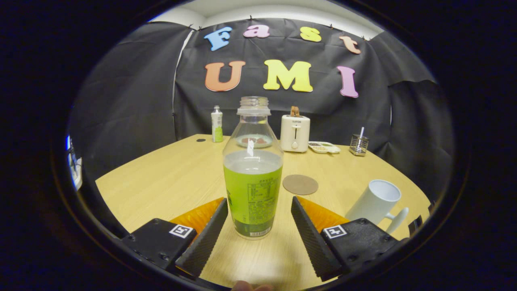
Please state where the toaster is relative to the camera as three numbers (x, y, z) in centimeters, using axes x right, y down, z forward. (12.6, -6.8, 48.6)
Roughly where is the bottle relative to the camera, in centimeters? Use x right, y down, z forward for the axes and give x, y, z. (-0.7, 2.0, 10.5)
